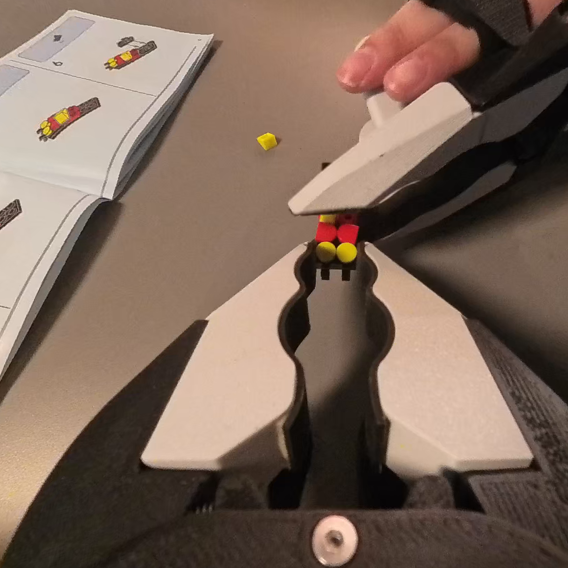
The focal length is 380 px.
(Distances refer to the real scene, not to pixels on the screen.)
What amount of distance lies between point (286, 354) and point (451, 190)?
116 millimetres

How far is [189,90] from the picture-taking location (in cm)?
24.3

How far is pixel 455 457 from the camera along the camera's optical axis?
6.0 centimetres

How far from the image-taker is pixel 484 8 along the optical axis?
0.111 m

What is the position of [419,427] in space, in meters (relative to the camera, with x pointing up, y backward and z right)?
(-0.026, -0.066, 0.025)

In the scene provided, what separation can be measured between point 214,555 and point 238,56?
0.899 ft

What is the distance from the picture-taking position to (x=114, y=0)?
28.6cm

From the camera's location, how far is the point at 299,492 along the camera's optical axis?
0.470ft

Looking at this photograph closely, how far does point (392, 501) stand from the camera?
0.138m

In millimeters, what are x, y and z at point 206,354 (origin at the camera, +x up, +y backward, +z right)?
(-16, -88, -16)

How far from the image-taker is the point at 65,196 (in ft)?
0.663

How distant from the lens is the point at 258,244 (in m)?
0.192

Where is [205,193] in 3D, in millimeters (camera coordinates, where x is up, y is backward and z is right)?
(48, -208, -39)

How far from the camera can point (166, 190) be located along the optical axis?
0.693 ft

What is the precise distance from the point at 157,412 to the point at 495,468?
0.062 metres

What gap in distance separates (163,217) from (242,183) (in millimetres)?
44

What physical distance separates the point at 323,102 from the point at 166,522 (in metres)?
0.230

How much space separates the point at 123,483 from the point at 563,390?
168mm
